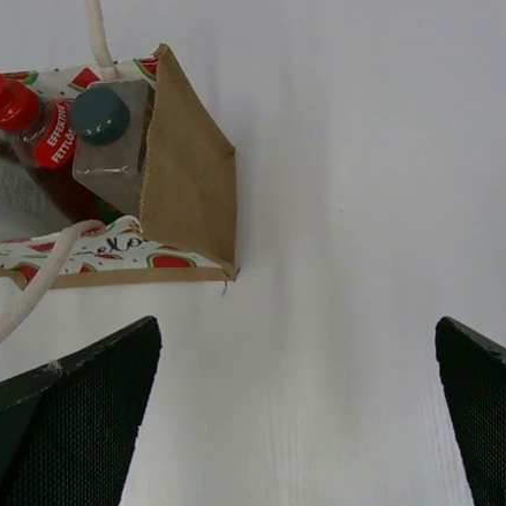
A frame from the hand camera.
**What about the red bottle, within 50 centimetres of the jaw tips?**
yes

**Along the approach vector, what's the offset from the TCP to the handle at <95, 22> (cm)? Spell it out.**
twenty-four centimetres

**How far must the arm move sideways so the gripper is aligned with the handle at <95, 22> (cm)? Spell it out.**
left: fourteen centimetres

